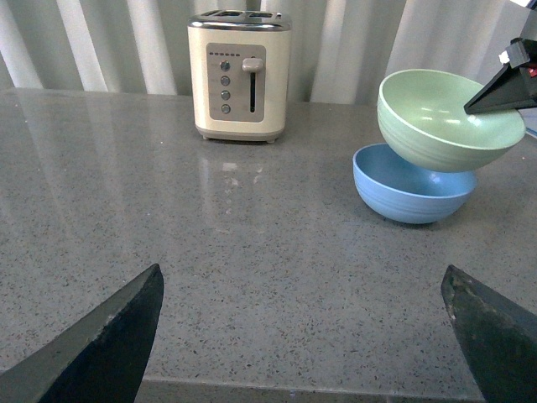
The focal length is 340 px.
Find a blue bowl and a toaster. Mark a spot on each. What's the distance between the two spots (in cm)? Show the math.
Blue bowl: pixel (413, 184), depth ≈ 43.3 cm
Toaster: pixel (239, 48), depth ≈ 46.7 cm
Gap in the image plane ≈ 29.9 cm
Depth gap = 46.7 - 43.3 = 3.4 cm
Total distance = √(gap in the image plane² + depth gap²) = √(29.9² + 3.4²) = 30.1 cm
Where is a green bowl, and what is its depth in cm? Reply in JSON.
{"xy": [420, 96], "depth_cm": 40.2}
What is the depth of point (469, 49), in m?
0.716
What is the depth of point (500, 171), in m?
0.520
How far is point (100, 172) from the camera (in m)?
0.464
